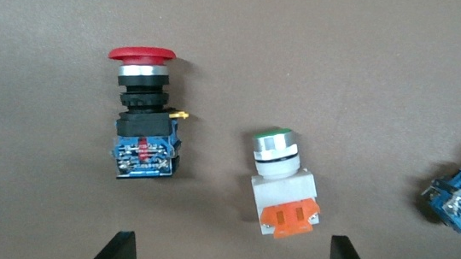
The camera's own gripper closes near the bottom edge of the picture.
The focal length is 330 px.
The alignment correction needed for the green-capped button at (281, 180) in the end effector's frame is 2.6 cm to the right and 2.9 cm up.
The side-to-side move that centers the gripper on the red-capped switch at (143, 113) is 5.3 cm to the left.
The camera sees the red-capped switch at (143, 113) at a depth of 18.8 cm.
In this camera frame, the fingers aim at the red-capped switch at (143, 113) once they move up.
